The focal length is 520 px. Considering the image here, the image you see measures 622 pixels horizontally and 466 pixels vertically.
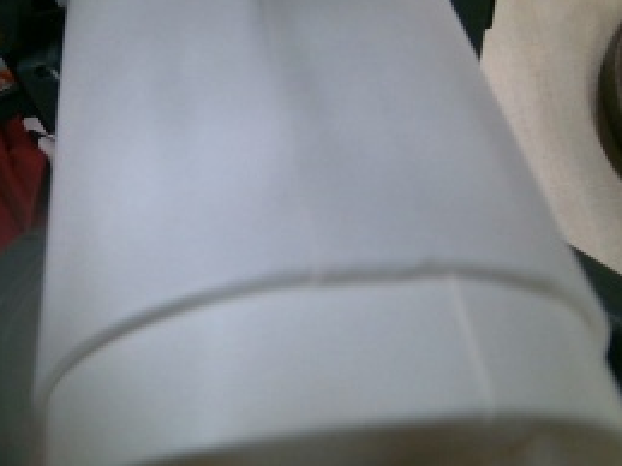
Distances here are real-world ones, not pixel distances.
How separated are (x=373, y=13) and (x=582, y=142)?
0.471 feet

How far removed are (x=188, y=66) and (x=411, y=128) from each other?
0.027 meters

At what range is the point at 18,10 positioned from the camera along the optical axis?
0.266ft

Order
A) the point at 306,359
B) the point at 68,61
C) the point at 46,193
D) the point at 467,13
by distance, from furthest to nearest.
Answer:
the point at 46,193 > the point at 467,13 > the point at 68,61 > the point at 306,359

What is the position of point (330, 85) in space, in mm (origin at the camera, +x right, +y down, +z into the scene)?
(2, -16, 55)

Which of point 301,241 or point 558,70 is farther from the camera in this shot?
point 558,70

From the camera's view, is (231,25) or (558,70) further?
(558,70)

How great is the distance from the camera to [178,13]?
0.059 metres

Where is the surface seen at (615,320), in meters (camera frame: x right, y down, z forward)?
(0.038, 0.011, 0.072)

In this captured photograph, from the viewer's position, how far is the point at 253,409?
4.1 cm

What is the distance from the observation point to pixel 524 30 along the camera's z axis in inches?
7.62

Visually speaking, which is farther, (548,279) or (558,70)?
(558,70)

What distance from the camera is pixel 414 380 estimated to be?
0.142 ft

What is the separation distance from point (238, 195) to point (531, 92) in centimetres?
16.5

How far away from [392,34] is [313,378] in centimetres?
4.1

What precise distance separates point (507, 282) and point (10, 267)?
0.066 m

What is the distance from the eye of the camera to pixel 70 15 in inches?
3.19

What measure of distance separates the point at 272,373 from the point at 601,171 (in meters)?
0.167

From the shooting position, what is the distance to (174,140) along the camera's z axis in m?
0.060

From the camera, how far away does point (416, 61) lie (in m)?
0.070

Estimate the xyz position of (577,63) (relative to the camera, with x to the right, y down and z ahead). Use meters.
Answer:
(0.088, -0.057, 0.188)

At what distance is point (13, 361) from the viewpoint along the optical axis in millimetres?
63

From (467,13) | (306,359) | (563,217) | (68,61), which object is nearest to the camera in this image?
(306,359)
